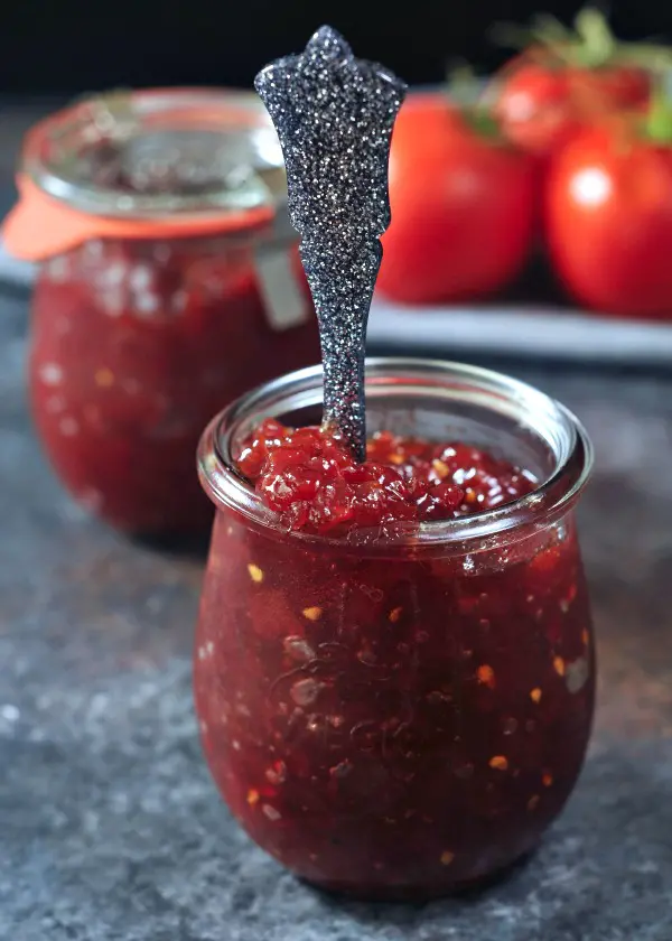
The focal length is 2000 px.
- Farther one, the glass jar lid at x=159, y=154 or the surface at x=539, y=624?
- The glass jar lid at x=159, y=154.
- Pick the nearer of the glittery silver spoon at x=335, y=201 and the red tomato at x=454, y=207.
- The glittery silver spoon.
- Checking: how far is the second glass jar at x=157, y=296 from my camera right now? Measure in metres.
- 0.444 m.
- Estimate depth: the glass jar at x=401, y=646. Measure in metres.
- 0.341 m.
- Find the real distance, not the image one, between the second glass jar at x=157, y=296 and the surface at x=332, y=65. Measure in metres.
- 0.130 m.
